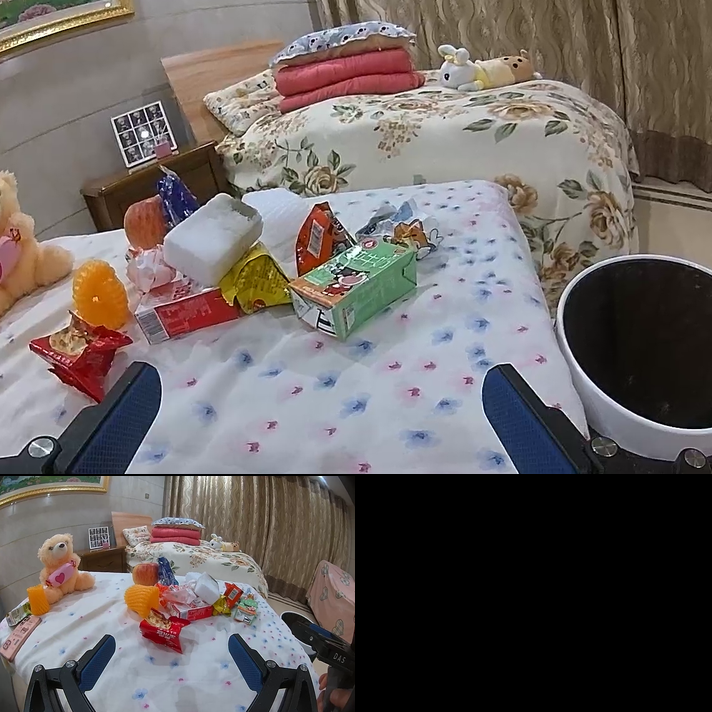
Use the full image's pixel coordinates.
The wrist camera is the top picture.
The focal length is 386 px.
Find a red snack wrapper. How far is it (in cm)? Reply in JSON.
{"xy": [81, 351], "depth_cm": 23.8}
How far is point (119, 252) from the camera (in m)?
0.528
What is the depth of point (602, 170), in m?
0.677
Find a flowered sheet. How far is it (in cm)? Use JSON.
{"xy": [312, 450], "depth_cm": 17.8}
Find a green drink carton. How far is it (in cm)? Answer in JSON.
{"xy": [353, 285], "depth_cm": 24.8}
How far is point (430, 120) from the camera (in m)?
0.979
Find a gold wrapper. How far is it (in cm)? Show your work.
Position in the image: (256, 282)
Edge pixels: (236, 262), (270, 306)
Size in the image = sqrt((270 - 236)**2 + (306 - 262)**2) = 56 px
Physical size ~ 4.2 cm
Depth = focal length * physical size / size in the image = 386 * 4.2 / 56 = 28.9 cm
